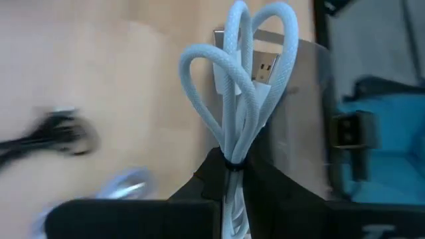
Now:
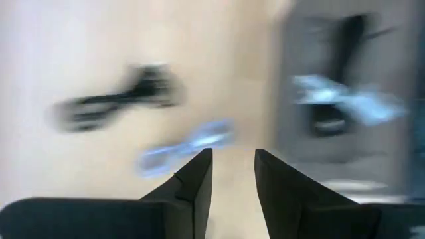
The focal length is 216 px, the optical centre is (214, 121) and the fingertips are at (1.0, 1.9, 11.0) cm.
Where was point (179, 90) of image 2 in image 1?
[92, 138]
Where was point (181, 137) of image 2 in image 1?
[90, 192]
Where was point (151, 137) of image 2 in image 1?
[51, 191]
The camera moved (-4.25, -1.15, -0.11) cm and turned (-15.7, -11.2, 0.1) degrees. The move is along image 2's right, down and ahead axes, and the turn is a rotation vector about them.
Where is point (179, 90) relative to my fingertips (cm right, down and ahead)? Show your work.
Match in image 1: (92, 138)
Lens distortion: small
Without the rotation = (92, 138) rotated by (15.7, 11.2, -0.1) degrees = (141, 79)
Disparity in x = 141 - 179 = -38 px
Pixels from centre = 141 - 214 = -73 px
Depth = (focal length * move right - pixels from centre * move ahead) / disparity = (216 * (-4.25) - (-73) * (-0.11)) / (-38) = (-918 - 8.03) / (-38) = -926.03 / (-38) = 24.4 cm
Right of the camera = (x - centre x) * depth / focal length = (179 - 214) * 24.4 / 216 = -4.0 cm
Down from the camera = (y - centre y) * depth / focal length = (90 - 121) * 24.4 / 216 = -3.5 cm
From the fingertips = (right, down, depth) - fingertips = (-4.0, -3.5, 24.4) - (1.0, 1.9, 11.0) = (-5.0, -5.4, 13.4) cm
Between the fingers? no
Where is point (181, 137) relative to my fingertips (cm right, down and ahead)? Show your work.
Match in image 1: (90, 192)
Lens distortion: small
Without the rotation = (90, 192) rotated by (15.7, 11.2, -0.1) degrees = (145, 127)
Disparity in x = 145 - 181 = -36 px
Pixels from centre = 145 - 214 = -69 px
Depth = (focal length * move right - pixels from centre * move ahead) / disparity = (216 * (-4.25) - (-69) * (-0.11)) / (-36) = (-918 - 7.59) / (-36) = -925.59 / (-36) = 25.7 cm
Right of the camera = (x - centre x) * depth / focal length = (181 - 214) * 25.7 / 216 = -3.9 cm
Down from the camera = (y - centre y) * depth / focal length = (137 - 121) * 25.7 / 216 = 1.9 cm
From the fingertips = (right, down, depth) - fingertips = (-3.9, 1.9, 25.7) - (1.0, 1.9, 11.0) = (-4.9, 0.0, 14.7) cm
Between the fingers? no
